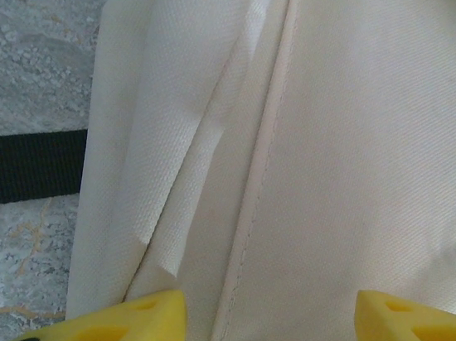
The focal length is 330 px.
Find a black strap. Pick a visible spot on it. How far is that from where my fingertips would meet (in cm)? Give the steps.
Where the fingertips would meet: at (270, 308), depth ≈ 9.3 cm
Black strap: at (38, 165), depth ≈ 12.4 cm
Ahead = object depth − fingertip depth = 12.4 − 9.3 = 3.1 cm
Right of the fingertips ≈ -8.9 cm
Down from the fingertips ≈ -4.3 cm
Distance = √(ahead² + right² + down²) = √(3.1² + (-8.9)² + (-4.3)²) = 10.4 cm
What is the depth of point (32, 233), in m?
0.124
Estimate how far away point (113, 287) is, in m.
0.084
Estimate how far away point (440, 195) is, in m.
0.117
